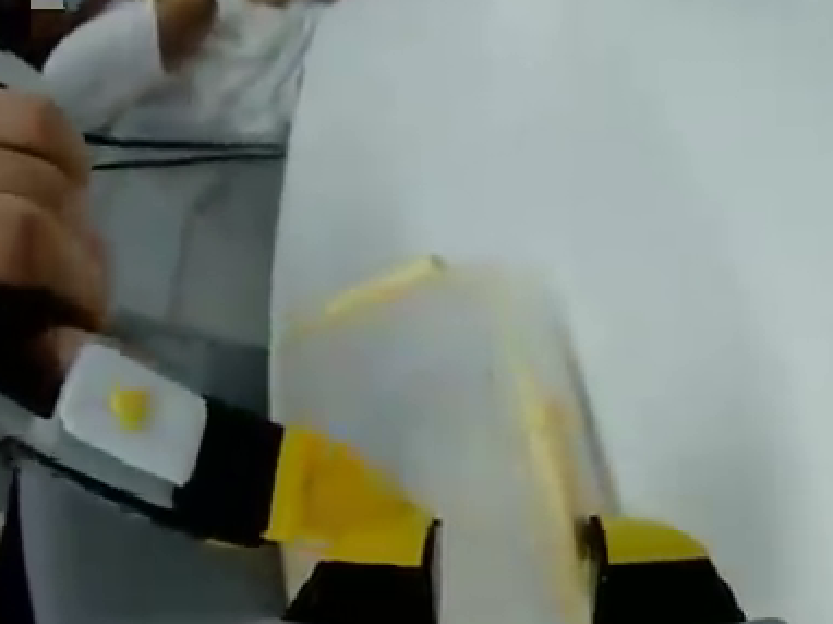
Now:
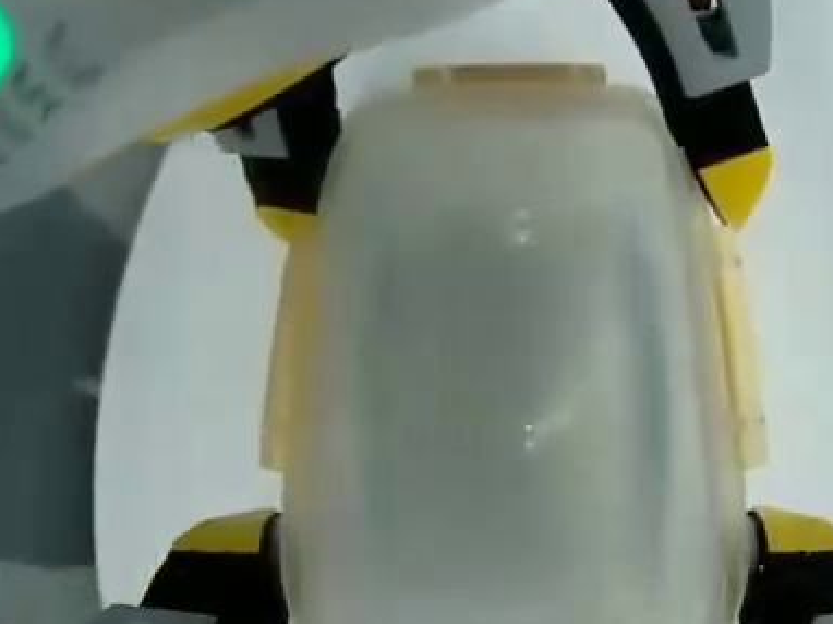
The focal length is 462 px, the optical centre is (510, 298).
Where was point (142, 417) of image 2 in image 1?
[305, 370]
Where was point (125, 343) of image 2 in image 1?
[283, 328]
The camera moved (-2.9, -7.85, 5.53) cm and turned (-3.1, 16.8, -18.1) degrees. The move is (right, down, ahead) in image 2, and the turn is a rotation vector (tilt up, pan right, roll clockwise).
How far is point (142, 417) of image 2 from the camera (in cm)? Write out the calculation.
Match in image 1: (305, 370)
Lens distortion: too large to triangulate
Estimated depth ≈ 16.3 cm
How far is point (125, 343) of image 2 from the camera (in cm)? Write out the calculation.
Match in image 1: (283, 328)
Lens distortion: too large to triangulate
Estimated depth ≈ 17.6 cm
